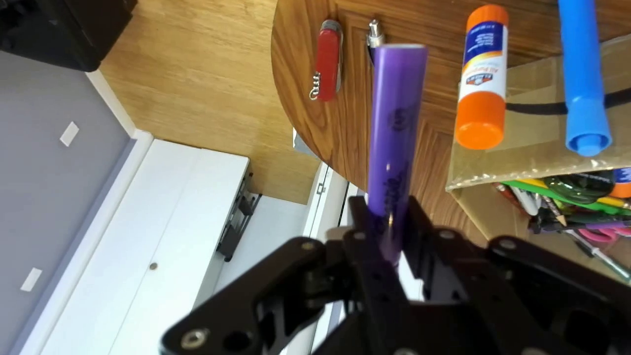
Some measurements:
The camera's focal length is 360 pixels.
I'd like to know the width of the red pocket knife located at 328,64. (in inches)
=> 0.9 in
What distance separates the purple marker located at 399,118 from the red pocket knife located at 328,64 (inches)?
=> 8.3 in
